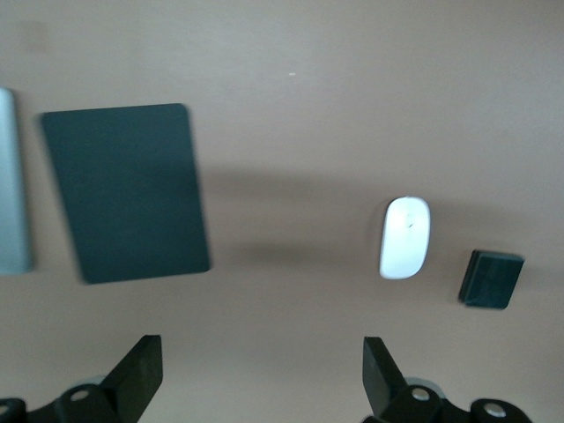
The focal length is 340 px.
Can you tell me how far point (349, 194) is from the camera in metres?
0.434

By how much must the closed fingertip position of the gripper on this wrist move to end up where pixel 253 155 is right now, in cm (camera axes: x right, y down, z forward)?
(-2.7, -13.3, 24.1)

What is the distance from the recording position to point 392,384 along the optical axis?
0.113 m

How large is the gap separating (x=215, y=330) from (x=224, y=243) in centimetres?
13.0

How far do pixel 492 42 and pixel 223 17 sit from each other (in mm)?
311

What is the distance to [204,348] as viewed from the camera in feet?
1.559

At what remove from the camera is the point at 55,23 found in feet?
1.127

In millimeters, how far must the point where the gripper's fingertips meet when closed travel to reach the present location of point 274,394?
406

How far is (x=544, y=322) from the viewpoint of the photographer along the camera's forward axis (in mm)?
533

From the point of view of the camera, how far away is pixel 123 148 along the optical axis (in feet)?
1.266

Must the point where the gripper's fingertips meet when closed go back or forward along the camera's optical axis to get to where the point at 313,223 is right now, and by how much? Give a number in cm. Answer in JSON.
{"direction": "forward", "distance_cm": 27.5}

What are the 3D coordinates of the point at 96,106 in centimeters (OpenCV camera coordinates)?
(-20.5, -11.9, 37.0)

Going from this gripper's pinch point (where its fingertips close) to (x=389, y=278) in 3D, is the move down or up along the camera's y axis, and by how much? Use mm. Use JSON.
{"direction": "down", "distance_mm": 27}

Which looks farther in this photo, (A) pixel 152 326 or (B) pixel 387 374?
(A) pixel 152 326

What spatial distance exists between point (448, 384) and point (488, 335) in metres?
0.103

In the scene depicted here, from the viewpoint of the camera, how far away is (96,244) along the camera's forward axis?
1.358ft

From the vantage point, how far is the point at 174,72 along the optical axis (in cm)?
36.9

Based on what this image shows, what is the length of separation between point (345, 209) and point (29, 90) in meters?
0.378

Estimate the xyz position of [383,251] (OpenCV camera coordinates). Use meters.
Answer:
(0.132, 0.048, 0.454)

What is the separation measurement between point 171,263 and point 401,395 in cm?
37.4

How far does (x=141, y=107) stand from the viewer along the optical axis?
14.78 inches

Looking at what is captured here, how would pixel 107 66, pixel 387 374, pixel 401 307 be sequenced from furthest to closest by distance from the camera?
1. pixel 401 307
2. pixel 107 66
3. pixel 387 374

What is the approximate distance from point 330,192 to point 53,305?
0.380m

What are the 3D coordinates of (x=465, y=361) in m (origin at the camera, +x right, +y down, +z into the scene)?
(0.288, 0.233, 0.539)

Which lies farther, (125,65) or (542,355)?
(542,355)

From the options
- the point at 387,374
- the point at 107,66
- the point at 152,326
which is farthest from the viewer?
the point at 152,326

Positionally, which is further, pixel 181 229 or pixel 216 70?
pixel 181 229
